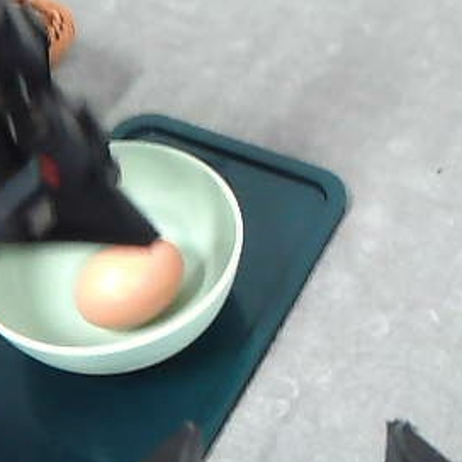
Query: Imagine arms parked at each side of the frame. Which arm, left or right, would need to stretch less to reach the bowl seen at (17, 286)?
Result: Left
Query: With x growing to the right, is centre_x minus the tray seen at (11, 439)'s x greater than zero?
Result: Yes
